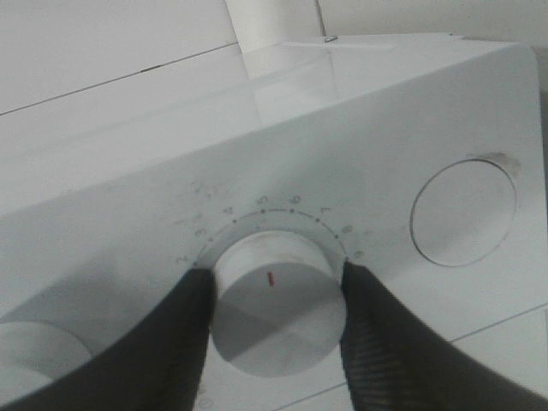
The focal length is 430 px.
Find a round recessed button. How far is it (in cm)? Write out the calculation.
Position in the image: (464, 215)
Opposite edges: (426, 258), (500, 166)
Size in pixels = √((500 − 426)² + (258 − 166)²) = 118 px
Actual size ≈ 3.5 cm
Depth = focal length × actual size ÷ size in pixels = 430 × 3.5 ÷ 118 = 12.8 cm
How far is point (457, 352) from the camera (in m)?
0.077
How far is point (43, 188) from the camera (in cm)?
11.8
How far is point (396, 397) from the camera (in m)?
0.074
